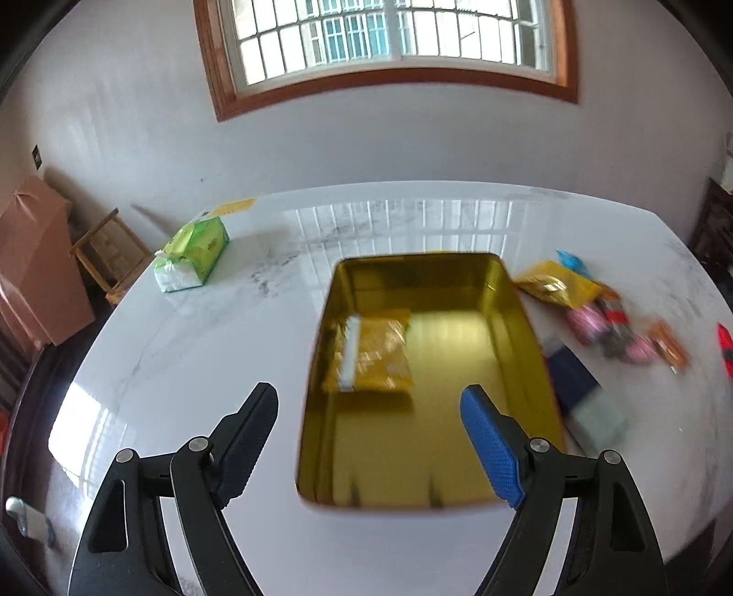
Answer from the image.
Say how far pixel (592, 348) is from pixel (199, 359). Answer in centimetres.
44.5
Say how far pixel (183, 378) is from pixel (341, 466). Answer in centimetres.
21.3
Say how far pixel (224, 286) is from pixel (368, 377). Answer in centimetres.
27.7
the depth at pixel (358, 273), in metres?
0.303
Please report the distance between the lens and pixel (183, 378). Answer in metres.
0.271
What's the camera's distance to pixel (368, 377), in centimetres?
22.5
